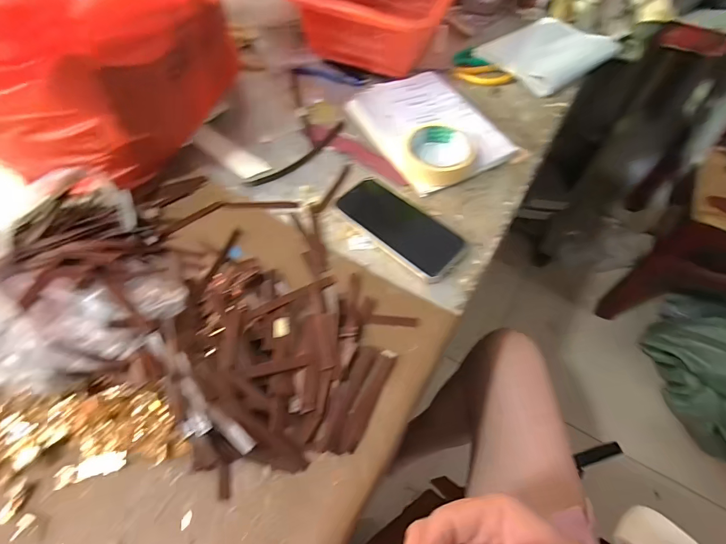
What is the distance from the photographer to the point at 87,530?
295 mm

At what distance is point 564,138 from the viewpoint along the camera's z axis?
1293 millimetres

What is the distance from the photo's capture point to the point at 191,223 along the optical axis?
457mm

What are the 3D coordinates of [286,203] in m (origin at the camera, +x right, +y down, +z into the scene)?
(-0.095, -0.086, 0.481)

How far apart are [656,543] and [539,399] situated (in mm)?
176

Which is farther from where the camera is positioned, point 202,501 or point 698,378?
point 698,378

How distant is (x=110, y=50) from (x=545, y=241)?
137.7cm

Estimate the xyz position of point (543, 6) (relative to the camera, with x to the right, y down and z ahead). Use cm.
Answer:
(35.4, -51.9, 75.8)

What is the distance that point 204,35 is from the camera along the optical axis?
0.458m

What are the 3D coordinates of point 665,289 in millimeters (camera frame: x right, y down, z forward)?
(884, 51, 1134)

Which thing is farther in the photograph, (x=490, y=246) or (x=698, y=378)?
(x=698, y=378)

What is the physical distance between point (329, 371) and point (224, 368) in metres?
0.092

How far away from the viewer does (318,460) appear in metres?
0.322

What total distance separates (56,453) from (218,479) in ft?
0.464

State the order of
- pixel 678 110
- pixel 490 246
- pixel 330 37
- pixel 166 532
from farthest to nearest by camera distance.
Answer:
1. pixel 678 110
2. pixel 330 37
3. pixel 490 246
4. pixel 166 532

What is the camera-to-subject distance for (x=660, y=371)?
1.098 meters

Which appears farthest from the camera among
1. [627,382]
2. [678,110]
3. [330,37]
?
[627,382]

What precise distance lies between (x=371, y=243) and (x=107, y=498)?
1.078 feet

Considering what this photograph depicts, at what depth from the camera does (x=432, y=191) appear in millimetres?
493

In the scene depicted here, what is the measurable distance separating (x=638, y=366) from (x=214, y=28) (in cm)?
131.0

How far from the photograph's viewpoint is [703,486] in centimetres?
101.6

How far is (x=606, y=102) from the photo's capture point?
1.114m

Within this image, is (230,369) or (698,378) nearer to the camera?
(230,369)
